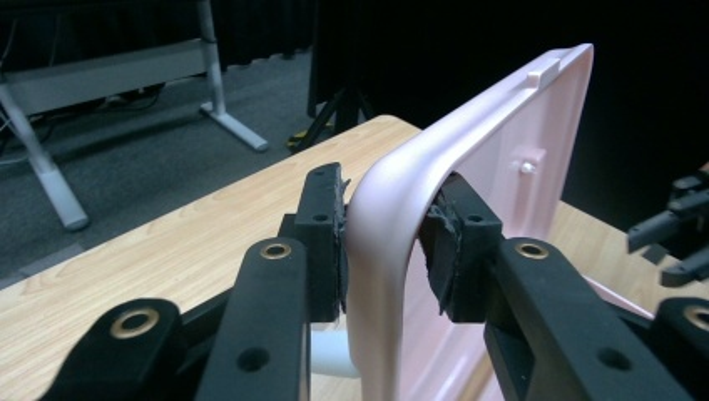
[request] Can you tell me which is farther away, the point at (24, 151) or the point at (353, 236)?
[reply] point at (24, 151)
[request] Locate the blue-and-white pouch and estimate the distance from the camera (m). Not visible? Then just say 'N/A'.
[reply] N/A
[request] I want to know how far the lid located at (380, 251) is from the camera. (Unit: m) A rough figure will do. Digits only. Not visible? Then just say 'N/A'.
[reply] 0.09
